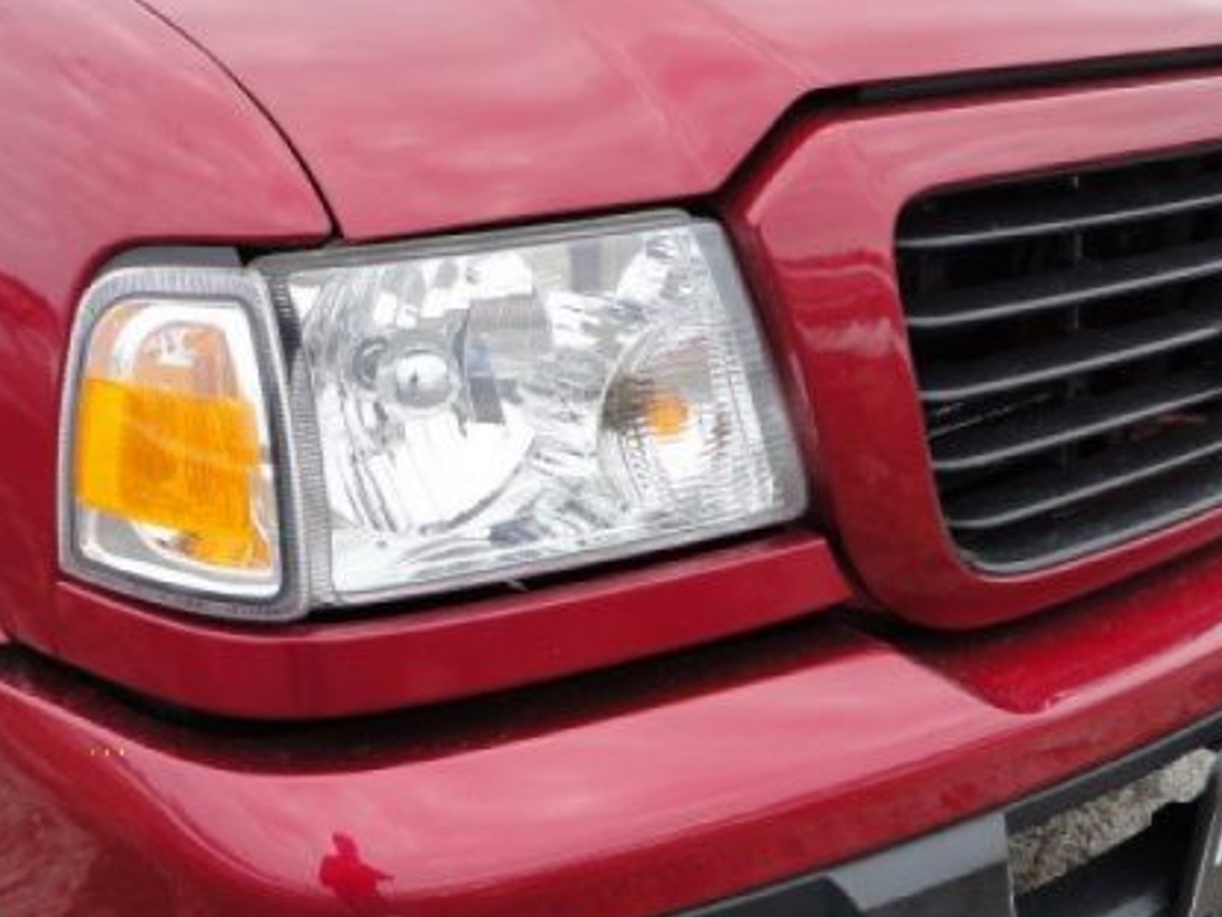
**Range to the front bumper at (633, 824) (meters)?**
1.34

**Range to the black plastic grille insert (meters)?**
1.62

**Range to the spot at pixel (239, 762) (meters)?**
1.33

